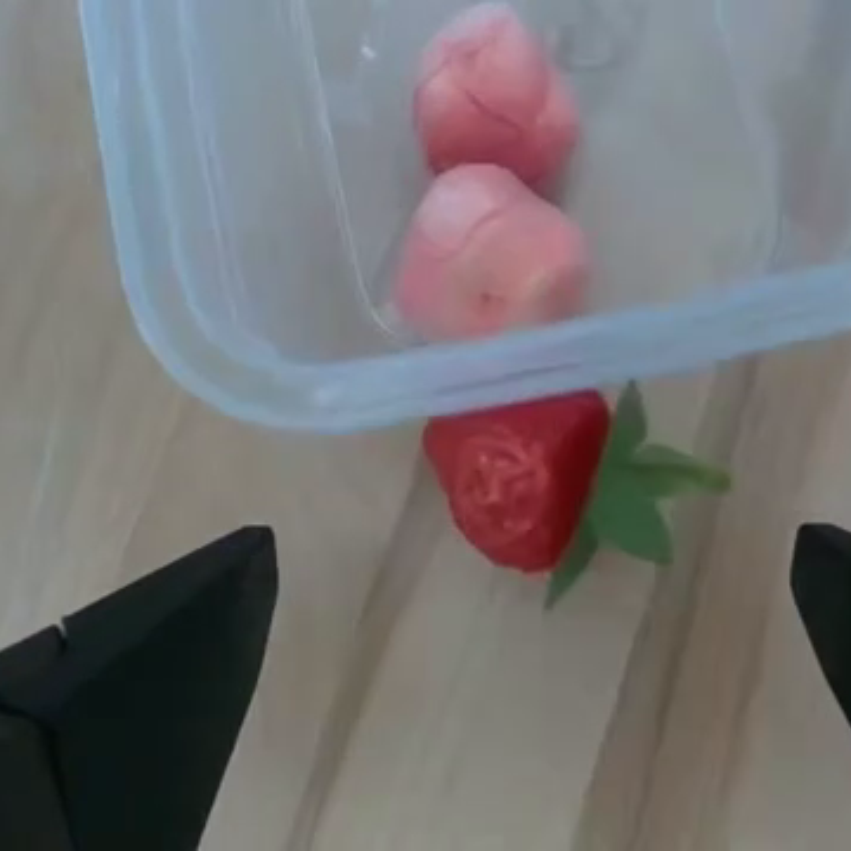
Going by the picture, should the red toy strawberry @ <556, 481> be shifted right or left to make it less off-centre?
left
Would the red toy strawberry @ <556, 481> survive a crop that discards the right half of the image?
no
